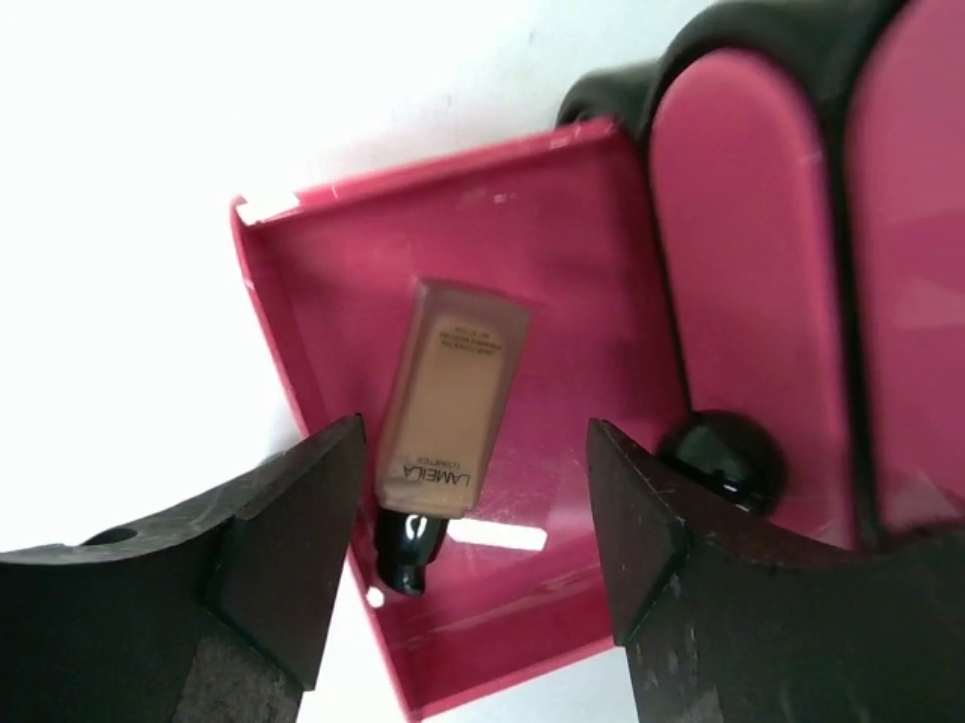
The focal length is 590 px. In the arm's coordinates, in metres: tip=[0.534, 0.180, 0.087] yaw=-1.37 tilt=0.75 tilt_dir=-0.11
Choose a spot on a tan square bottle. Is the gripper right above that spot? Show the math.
Tan square bottle: pixel (468, 335)
Going straight down, the gripper lands at: (452, 409)
Offset right in the image ≈ 0.006 m
Offset up in the image ≈ 0.022 m
Image right, in the arm's axes = (cos(yaw), sin(yaw)) = (cos(-1.37), sin(-1.37)) = (0.199, -0.980)
Image up, in the arm's axes = (-sin(yaw), cos(yaw)) = (0.980, 0.199)
Move = offset right × image right + offset up × image up = 0.006 × (0.199, -0.980) + 0.022 × (0.980, 0.199) = (0.023, -0.002) m
Target = tip + move = (0.534, 0.180) + (0.023, -0.002) = (0.557, 0.178) m
Distance to move = √(0.023² + (-0.002)²) = 0.023 m
Lined up (within 0.02 m)? 0.023 ≥ 0.02, so no
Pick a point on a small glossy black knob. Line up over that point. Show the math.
Small glossy black knob: pixel (721, 451)
Going straight down, the gripper lands at: (452, 409)
Offset right in the image ≈ 0.051 m
Offset up in the image ≈ 0.001 m
Image right, in the arm's axes = (cos(yaw), sin(yaw)) = (cos(-1.37), sin(-1.37)) = (0.199, -0.980)
Image up, in the arm's axes = (-sin(yaw), cos(yaw)) = (0.980, 0.199)
Move = offset right × image right + offset up × image up = 0.051 × (0.199, -0.980) + 0.001 × (0.980, 0.199) = (0.011, -0.050) m
Target = tip + move = (0.534, 0.180) + (0.011, -0.050) = (0.545, 0.130) m
Distance to move = √(0.011² + (-0.050)²) = 0.051 m
Lined up before moving (within 0.02 m)? 0.051 ≥ 0.02, so no
